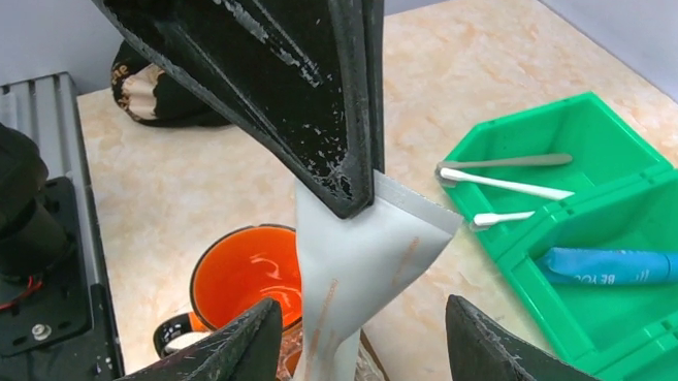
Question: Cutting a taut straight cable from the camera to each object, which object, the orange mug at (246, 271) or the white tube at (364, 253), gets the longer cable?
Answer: The orange mug.

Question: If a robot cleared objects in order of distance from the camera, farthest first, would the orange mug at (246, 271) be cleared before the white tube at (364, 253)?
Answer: Yes.

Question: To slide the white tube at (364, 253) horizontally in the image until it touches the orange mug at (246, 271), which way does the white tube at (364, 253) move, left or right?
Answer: Left.

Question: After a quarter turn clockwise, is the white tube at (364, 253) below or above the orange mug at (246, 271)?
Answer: Below.

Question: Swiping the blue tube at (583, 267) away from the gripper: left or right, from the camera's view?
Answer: Right.

